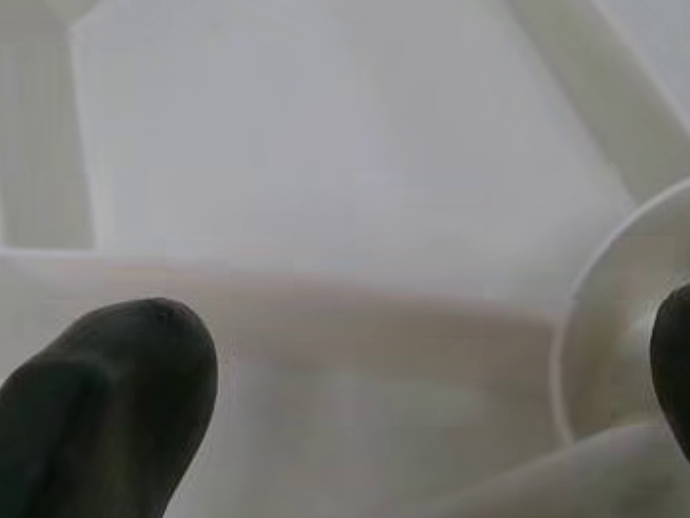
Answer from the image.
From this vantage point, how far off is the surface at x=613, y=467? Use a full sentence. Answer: From the viewpoint of this photo, the surface at x=613, y=467 is 98mm away.
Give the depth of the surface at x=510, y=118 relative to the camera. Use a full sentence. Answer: The distance from the camera to the surface at x=510, y=118 is 145mm.
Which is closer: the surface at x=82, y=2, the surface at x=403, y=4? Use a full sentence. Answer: Comparing the surface at x=82, y=2 and the surface at x=403, y=4, the smaller distance from the camera belongs to the surface at x=403, y=4.
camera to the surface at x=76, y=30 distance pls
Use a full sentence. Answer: The depth of the surface at x=76, y=30 is 195mm.
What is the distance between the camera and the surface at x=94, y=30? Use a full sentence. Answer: The surface at x=94, y=30 has a depth from the camera of 194mm.
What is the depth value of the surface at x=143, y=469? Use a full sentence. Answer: In this image, the depth of the surface at x=143, y=469 is roughly 81mm.
